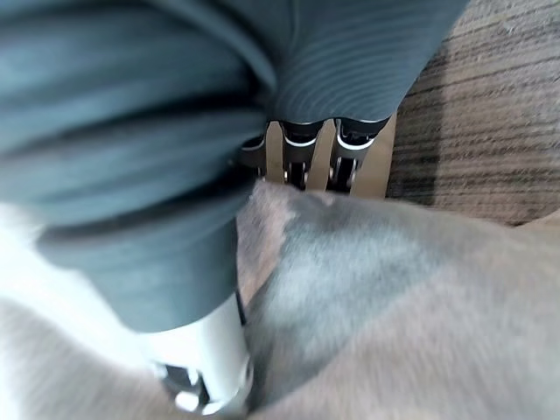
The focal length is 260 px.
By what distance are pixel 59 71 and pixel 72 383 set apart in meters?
0.086

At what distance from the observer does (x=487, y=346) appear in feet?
0.259

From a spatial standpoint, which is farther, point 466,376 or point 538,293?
point 538,293

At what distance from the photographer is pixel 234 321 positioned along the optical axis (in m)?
0.077

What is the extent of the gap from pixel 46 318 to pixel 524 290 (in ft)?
0.519

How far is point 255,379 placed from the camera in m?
0.088

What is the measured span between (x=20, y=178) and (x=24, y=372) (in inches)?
2.58

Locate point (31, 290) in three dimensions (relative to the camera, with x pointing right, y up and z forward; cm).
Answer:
(-7.0, -2.0, 7.7)

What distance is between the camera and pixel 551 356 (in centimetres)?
7.5

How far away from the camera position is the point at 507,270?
100mm

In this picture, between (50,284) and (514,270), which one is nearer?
(50,284)

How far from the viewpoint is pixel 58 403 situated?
7.6cm

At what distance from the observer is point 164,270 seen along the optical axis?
6.0 centimetres

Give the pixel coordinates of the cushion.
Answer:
(394,297)

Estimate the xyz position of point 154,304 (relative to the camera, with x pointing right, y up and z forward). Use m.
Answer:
(-0.028, -0.020, 0.063)

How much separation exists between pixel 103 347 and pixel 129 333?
10 millimetres

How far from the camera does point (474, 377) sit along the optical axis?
71mm
